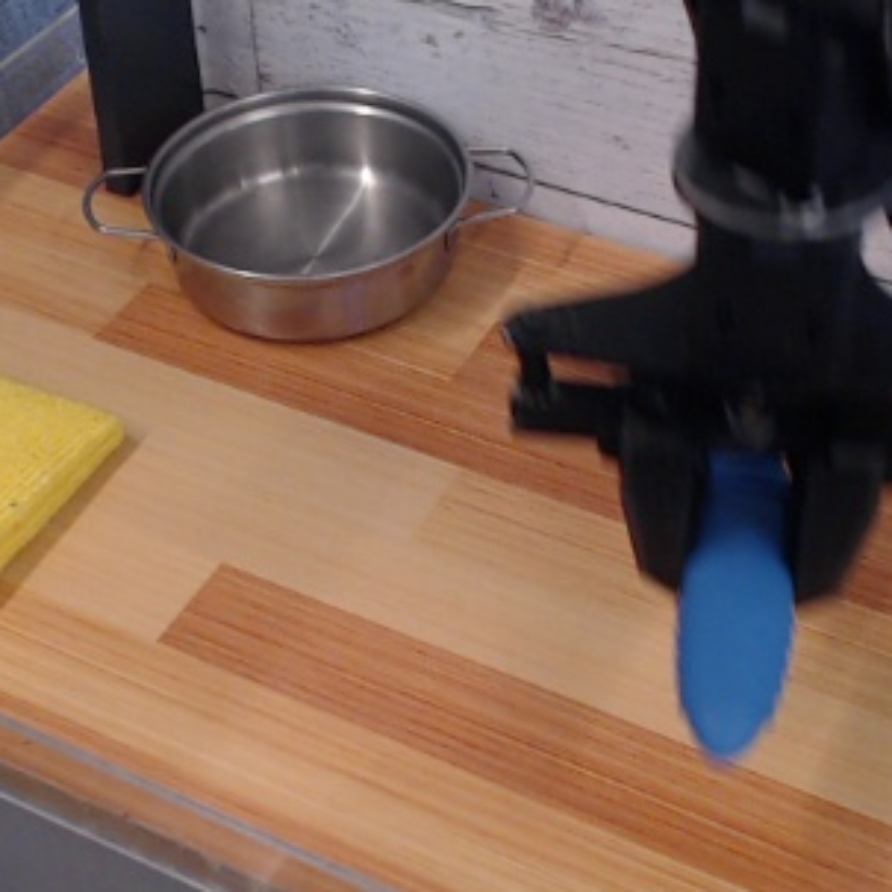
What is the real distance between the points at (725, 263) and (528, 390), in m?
0.059
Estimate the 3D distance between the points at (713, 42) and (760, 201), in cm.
2.8
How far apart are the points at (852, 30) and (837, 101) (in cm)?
1.3
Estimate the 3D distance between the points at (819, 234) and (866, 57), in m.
0.031
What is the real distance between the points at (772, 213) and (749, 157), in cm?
1.1
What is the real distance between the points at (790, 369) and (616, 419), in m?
0.041
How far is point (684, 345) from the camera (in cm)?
34.7
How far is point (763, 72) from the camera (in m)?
0.292
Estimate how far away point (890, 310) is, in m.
0.351
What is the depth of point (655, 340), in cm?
34.8
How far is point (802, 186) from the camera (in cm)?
30.1
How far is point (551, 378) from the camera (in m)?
0.364
